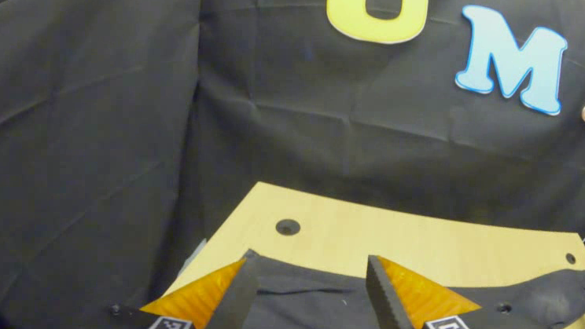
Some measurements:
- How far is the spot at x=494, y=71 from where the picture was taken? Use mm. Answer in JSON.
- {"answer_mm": 560}
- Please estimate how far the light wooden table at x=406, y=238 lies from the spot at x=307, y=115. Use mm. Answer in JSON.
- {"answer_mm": 584}
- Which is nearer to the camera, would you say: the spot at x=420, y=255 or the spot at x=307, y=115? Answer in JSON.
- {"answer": "spot at x=420, y=255"}
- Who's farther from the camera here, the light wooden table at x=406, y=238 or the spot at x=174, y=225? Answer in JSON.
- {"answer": "spot at x=174, y=225"}
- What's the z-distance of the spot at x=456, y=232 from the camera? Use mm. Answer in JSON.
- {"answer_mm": 592}
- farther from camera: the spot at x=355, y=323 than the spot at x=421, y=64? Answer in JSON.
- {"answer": false}
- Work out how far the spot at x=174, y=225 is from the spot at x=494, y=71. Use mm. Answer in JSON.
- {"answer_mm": 1550}
